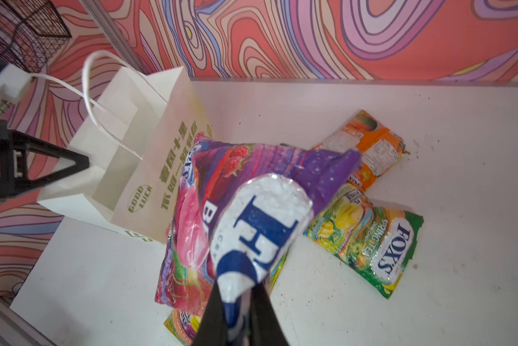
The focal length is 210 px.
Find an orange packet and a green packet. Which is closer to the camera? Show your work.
Orange packet: at (365, 134), depth ≈ 41.9 cm
Green packet: at (369, 235), depth ≈ 33.7 cm
Depths: 33.7 < 41.9
Answer: green packet
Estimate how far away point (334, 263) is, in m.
0.362
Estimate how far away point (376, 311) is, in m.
0.319
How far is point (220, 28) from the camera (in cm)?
57.4
